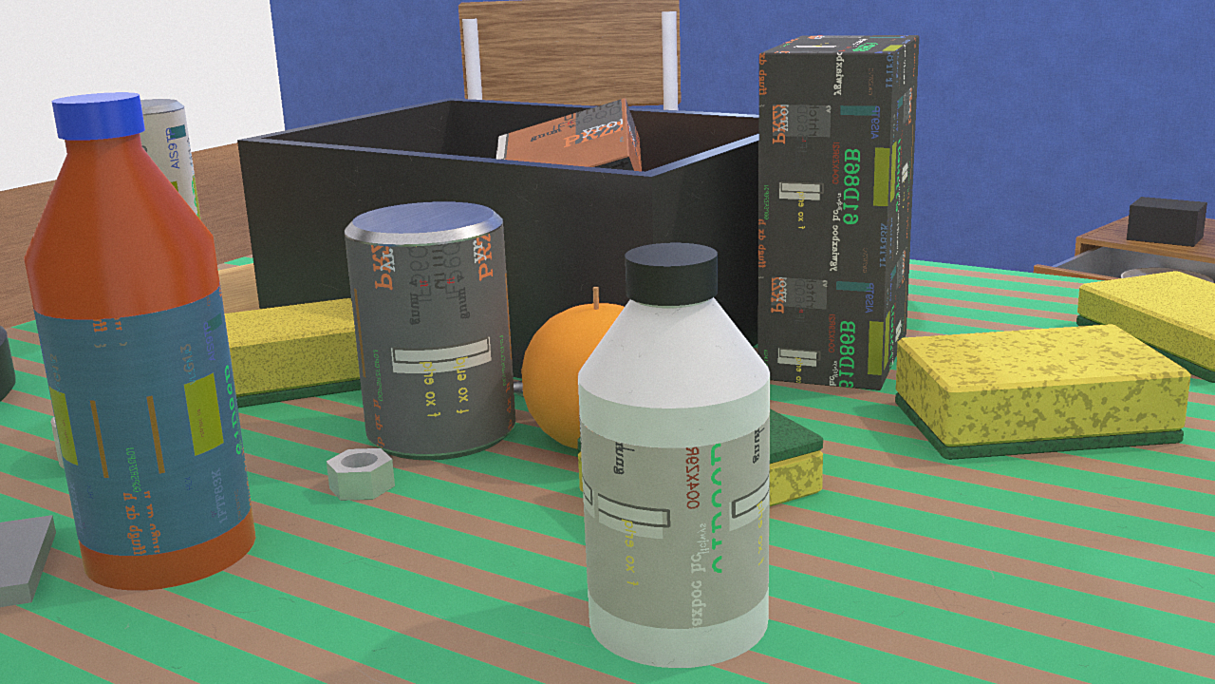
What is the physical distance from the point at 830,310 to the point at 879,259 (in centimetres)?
3.8

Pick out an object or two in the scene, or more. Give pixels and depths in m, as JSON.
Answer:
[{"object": "box", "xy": [835, 206], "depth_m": 0.623}]

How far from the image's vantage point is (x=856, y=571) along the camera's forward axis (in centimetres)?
46.8

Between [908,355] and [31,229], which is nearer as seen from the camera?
[908,355]

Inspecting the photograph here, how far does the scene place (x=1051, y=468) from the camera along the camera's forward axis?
0.547 metres

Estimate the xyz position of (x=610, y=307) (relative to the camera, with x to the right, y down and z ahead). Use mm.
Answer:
(2, -16, 574)

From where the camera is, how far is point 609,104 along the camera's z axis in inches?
30.53

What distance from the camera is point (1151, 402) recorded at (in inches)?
22.02

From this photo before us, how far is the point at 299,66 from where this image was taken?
5.482 meters

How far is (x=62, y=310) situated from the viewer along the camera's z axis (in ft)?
1.443

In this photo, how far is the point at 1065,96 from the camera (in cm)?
298.8

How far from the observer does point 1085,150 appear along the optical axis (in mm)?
2986

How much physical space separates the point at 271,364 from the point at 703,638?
13.17 inches

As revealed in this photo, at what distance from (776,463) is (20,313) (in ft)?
11.318

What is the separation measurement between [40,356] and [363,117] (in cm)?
25.6

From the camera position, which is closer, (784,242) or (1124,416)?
(1124,416)

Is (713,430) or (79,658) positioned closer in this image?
(713,430)

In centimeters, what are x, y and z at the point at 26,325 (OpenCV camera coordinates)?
(-38.6, -1.1, 81.5)
